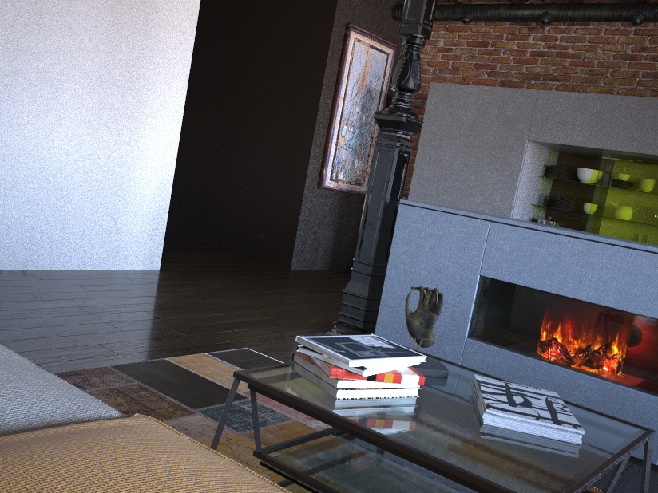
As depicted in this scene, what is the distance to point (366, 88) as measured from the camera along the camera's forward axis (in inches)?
260

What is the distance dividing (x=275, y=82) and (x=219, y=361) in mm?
3966

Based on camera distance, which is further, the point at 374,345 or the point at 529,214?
the point at 529,214

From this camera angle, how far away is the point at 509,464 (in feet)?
4.56

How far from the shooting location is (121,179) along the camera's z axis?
472 centimetres

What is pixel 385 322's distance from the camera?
353 centimetres

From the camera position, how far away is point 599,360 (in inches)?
116

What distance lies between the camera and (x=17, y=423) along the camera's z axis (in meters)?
1.27

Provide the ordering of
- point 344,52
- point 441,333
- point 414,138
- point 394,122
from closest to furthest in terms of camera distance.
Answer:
point 441,333 < point 394,122 < point 344,52 < point 414,138

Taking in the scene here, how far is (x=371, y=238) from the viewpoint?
3.81 m

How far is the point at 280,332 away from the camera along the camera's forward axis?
153 inches

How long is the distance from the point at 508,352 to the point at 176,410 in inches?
59.5

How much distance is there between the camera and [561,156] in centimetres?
606

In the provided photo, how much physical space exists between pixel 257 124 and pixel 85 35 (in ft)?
8.11

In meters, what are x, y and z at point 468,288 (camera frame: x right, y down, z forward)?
(0.64, 0.19, 3.27)

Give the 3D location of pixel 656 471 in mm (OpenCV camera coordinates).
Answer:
(1263, 868, 2766)

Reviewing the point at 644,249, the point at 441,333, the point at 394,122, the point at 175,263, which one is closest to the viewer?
the point at 644,249

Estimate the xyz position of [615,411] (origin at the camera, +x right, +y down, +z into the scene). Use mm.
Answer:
(1150, 663, 2881)

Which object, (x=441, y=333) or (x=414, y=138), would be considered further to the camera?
(x=414, y=138)

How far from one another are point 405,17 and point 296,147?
8.94 feet

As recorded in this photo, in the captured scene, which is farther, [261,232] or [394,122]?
[261,232]

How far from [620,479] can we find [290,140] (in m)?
4.43

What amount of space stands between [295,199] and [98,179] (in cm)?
213
